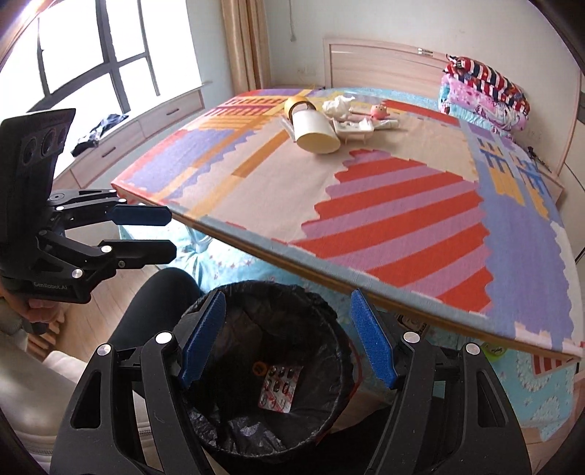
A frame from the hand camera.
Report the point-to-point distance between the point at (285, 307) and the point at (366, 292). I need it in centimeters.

16.2

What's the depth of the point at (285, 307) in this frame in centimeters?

29.3

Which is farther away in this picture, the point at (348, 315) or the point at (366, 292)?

point at (348, 315)

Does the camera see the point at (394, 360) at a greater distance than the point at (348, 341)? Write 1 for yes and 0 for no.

0

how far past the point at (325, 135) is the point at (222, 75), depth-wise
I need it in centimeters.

118.7

